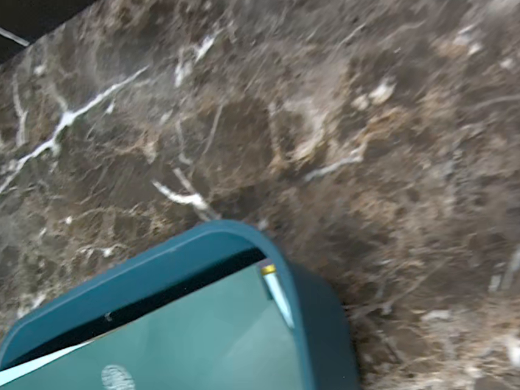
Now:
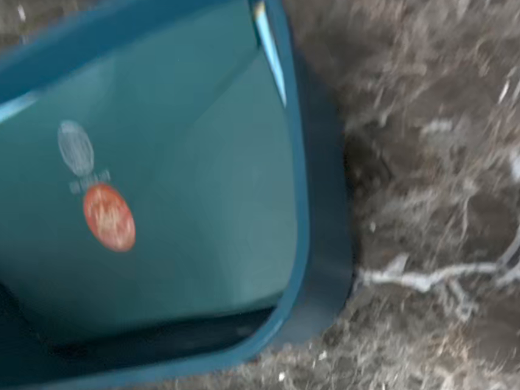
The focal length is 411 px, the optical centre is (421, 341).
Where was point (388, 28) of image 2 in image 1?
[383, 226]
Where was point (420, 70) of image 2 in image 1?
[416, 263]
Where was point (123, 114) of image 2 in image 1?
[157, 357]
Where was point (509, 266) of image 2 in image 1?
out of view
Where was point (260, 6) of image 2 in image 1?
[268, 266]
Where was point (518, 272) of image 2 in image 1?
out of view
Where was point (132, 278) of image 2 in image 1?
out of view
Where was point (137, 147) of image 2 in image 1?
[171, 381]
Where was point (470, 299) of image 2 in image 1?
out of view
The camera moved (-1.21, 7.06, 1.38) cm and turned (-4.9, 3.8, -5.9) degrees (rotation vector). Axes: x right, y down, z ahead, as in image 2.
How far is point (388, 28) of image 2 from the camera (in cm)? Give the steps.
In image 1: (383, 226)
Lens distortion: small, but non-square pixels can throw off triangulation
Estimated depth: about 21.9 cm
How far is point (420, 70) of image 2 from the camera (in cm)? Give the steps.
In image 1: (416, 263)
Lens distortion: small, but non-square pixels can throw off triangulation
Estimated depth: about 21.4 cm
